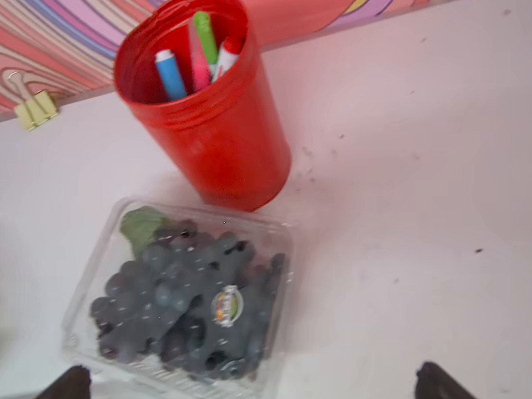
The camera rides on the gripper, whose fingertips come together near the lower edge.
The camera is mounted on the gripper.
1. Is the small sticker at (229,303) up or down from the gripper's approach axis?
down
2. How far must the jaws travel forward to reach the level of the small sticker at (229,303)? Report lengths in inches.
about 4.5 in
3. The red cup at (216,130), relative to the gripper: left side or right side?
left
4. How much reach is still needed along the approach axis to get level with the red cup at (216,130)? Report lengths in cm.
about 17.4 cm
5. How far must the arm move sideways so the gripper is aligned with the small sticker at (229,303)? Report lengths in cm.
left: 2.0 cm
